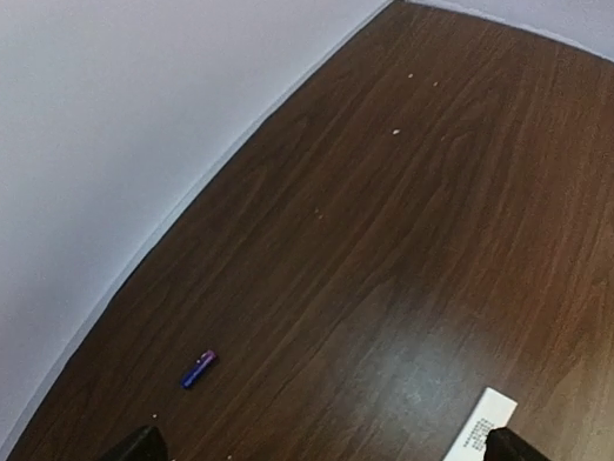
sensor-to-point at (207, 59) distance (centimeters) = 40.5
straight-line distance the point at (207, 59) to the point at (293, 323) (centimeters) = 29.7
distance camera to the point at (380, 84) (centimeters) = 49.2
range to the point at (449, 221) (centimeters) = 36.3
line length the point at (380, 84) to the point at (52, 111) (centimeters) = 38.7
